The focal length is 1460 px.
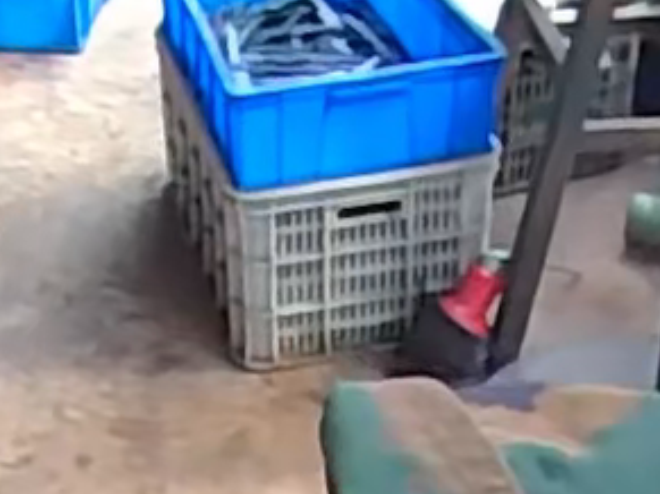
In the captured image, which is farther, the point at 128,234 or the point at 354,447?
the point at 128,234

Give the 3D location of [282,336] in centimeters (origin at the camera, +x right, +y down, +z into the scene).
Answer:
(-6.7, 12.3, 204.5)

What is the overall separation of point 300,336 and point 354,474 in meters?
1.76

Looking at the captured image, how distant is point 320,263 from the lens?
1973 mm

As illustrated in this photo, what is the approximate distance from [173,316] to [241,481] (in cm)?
37.3

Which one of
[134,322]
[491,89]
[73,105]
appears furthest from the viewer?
[73,105]

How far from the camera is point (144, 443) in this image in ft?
6.30

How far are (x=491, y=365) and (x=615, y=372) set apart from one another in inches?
9.28

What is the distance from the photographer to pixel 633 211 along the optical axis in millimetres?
2260

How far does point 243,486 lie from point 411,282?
373mm

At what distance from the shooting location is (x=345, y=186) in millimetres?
1922

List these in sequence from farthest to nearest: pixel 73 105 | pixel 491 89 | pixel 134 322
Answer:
pixel 73 105 → pixel 134 322 → pixel 491 89

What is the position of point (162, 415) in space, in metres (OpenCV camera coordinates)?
(-0.225, 0.226, 1.966)

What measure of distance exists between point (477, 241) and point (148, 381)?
0.49 metres

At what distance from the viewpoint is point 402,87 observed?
184.0 cm

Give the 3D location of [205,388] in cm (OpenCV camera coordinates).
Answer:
(-17.1, 19.3, 201.7)

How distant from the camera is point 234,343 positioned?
2.11m

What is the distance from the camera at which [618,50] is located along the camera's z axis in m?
2.28

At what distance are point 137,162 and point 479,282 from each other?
0.84 m

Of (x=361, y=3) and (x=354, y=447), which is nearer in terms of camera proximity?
(x=354, y=447)

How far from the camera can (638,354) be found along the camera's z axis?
2.23 m

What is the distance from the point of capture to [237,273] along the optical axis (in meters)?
2.01

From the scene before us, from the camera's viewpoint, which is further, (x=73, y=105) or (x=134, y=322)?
(x=73, y=105)
